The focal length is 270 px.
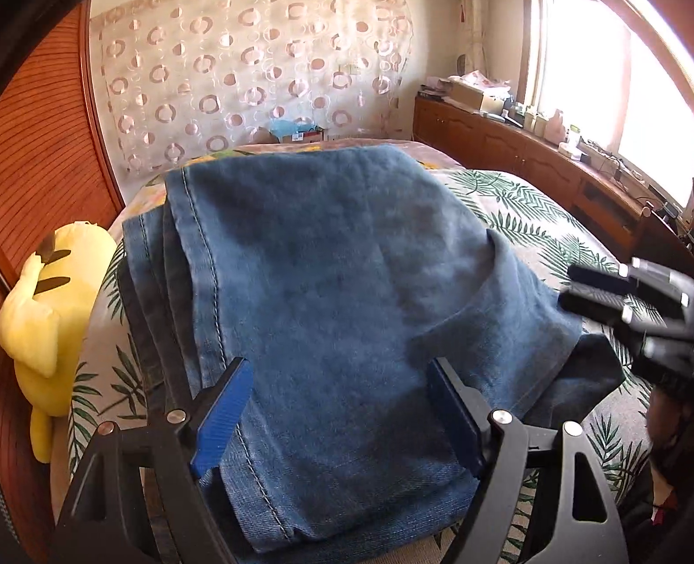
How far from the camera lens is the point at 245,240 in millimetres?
127

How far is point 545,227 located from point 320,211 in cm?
32.4

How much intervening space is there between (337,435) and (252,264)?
0.083 m

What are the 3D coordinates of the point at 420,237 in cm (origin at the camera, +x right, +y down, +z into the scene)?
(4.3, -2.6, 15.4)

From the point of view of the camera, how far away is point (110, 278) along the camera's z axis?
0.199 metres

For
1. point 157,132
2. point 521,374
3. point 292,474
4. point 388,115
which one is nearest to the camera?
point 292,474

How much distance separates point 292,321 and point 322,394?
3.4 cm

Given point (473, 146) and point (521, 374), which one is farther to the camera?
point (473, 146)

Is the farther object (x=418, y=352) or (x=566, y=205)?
(x=566, y=205)

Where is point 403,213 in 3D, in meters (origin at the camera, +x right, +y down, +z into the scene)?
(0.034, -0.041, 0.159)

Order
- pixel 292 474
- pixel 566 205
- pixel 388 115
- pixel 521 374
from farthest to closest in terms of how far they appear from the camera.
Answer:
pixel 388 115
pixel 566 205
pixel 521 374
pixel 292 474

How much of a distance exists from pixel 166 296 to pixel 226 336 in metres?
0.048

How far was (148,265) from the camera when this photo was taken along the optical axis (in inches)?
4.74

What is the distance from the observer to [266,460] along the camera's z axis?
78 mm

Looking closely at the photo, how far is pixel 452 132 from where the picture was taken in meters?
1.579

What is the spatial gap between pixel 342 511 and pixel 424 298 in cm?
10.3

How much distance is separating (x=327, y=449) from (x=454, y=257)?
0.403ft

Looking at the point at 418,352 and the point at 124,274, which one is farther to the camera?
the point at 124,274

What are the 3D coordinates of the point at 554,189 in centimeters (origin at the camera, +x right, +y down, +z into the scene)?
(103.8, -47.6, 102.1)

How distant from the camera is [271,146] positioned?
46.06 inches

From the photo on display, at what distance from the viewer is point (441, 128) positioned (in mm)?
1657

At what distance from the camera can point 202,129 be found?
1.444 meters

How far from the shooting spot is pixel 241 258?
0.121m
